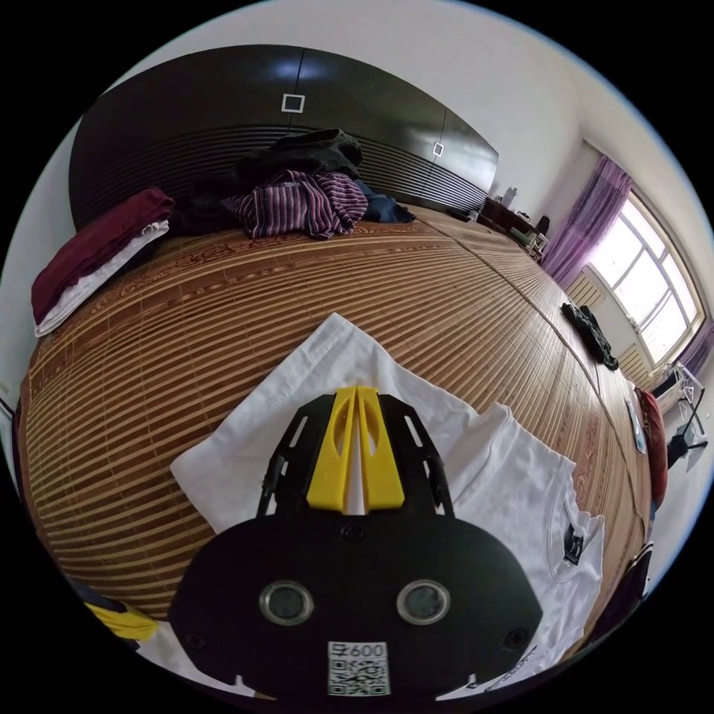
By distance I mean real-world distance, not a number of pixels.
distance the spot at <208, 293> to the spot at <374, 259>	35 cm
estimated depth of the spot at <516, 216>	158 cm
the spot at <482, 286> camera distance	52 cm
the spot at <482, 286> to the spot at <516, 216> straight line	231 cm
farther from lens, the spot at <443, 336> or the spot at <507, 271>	the spot at <507, 271>
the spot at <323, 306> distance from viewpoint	32 cm
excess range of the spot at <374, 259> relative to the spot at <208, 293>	16 cm
